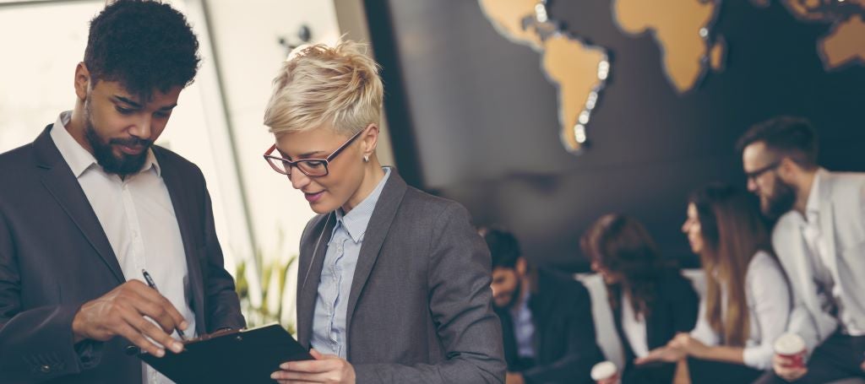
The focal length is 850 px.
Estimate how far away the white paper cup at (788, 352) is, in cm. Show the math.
Edge pixels: (790, 332), (790, 367)
Actual span ≈ 14.9 cm
Apparent span = 367 − 332 = 35 px
Distance from the camera = focal length × actual span ÷ apparent span = 850 × 14.9 ÷ 35 = 361.9 cm
